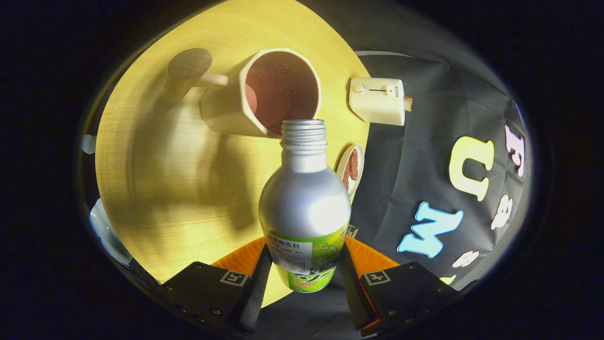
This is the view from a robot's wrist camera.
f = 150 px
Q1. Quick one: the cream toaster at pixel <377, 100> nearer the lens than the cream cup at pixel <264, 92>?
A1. No

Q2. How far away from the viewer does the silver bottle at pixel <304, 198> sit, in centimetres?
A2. That's 8.2 centimetres.

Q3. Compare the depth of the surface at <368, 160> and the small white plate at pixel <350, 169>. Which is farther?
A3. That's the surface at <368, 160>.

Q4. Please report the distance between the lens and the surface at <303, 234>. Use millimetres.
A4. Somewhere near 83 millimetres.

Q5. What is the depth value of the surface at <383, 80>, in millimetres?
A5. I'd say 335 millimetres.

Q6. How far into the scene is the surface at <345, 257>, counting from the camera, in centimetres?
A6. 10.6 centimetres or so.

